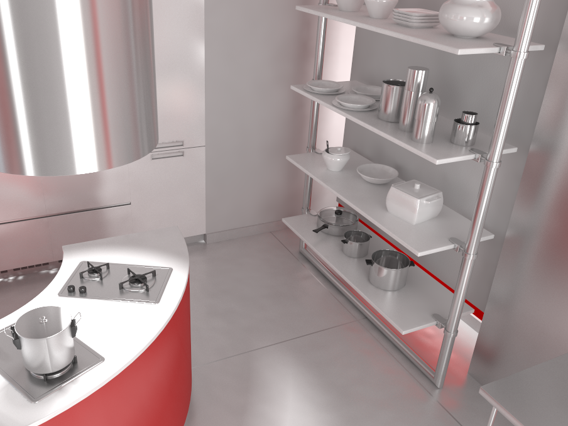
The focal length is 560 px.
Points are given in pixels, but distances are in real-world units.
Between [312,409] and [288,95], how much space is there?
244cm

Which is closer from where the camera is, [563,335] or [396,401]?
[563,335]

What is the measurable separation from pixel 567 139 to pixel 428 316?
1229 millimetres

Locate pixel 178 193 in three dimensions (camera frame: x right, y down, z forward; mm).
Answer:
(-826, -155, 4354)

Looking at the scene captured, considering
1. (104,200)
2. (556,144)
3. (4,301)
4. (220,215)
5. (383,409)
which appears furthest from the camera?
(220,215)

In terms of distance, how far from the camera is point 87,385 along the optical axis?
6.46 ft

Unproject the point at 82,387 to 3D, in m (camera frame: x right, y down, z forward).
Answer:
(-0.72, 0.62, 1.96)

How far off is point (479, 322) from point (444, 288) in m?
0.48

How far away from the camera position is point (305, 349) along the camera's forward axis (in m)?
3.54

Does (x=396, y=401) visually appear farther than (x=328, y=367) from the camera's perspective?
No

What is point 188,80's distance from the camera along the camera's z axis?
4.01m

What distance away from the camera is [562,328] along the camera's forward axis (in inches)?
110

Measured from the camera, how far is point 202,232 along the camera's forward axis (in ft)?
15.1

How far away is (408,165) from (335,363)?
54.4 inches

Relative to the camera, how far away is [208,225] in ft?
15.1

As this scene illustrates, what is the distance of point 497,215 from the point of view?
3.13 meters

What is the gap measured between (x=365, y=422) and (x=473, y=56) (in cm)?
210

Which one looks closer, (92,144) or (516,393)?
(92,144)

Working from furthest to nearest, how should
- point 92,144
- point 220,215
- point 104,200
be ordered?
point 220,215
point 104,200
point 92,144

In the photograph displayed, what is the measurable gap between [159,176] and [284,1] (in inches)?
62.5

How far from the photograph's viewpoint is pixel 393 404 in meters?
3.17

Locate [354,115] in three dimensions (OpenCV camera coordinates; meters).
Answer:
(0.41, -0.56, 3.23)

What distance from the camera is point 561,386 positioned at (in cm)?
241
